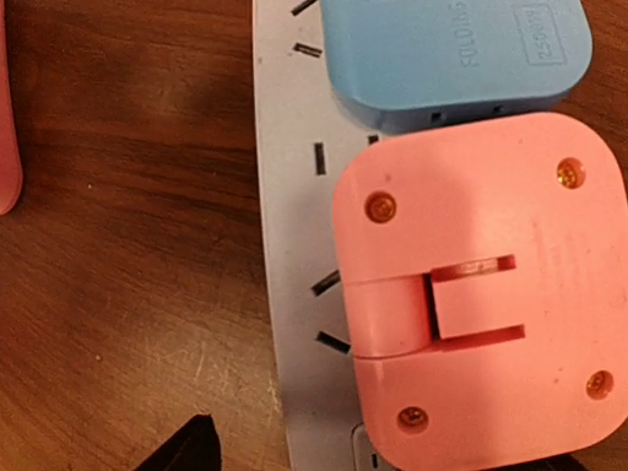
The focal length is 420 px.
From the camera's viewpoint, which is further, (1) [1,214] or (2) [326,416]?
(1) [1,214]

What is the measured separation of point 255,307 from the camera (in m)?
0.13

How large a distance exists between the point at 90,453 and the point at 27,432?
49 millimetres

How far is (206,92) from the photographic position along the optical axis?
133 millimetres

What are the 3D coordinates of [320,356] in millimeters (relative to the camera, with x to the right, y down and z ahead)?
(1, 27, 92)

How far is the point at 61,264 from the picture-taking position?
15.1 centimetres

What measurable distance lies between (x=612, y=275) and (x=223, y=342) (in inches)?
4.35

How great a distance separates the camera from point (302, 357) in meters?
0.09

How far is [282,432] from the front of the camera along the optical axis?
0.406 ft

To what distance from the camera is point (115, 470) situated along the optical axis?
0.14 meters

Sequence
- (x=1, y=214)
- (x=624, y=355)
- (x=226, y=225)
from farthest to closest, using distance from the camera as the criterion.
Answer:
1. (x=1, y=214)
2. (x=226, y=225)
3. (x=624, y=355)

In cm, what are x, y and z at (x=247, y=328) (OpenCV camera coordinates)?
(-2.1, 2.9, 12.7)

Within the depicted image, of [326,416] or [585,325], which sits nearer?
[585,325]

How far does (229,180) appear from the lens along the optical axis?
0.426 ft

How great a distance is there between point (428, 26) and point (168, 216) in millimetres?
102

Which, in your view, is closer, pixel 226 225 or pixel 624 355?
pixel 624 355

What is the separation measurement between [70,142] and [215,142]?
0.07 metres

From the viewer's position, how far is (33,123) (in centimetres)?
15.9

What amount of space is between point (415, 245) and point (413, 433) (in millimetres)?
35

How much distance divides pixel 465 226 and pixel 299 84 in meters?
0.05

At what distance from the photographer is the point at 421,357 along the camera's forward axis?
7.0 centimetres

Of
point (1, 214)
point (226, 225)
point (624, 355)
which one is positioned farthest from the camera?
point (1, 214)

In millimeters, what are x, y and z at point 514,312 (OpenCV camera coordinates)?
(34, 14, 66)
